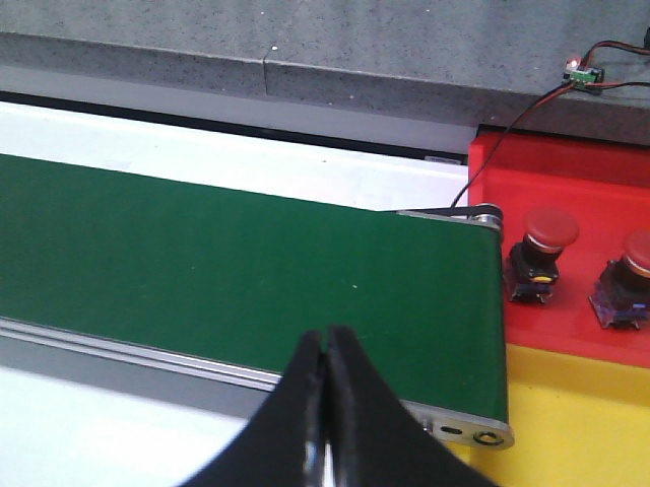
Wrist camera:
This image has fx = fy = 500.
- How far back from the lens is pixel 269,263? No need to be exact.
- approx. 35 cm
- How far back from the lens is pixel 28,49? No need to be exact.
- approx. 55 cm
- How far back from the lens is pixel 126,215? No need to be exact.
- approx. 38 cm
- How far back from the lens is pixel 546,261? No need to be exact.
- approx. 37 cm
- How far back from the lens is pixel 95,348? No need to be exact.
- approx. 31 cm
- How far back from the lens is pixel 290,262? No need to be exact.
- approx. 35 cm
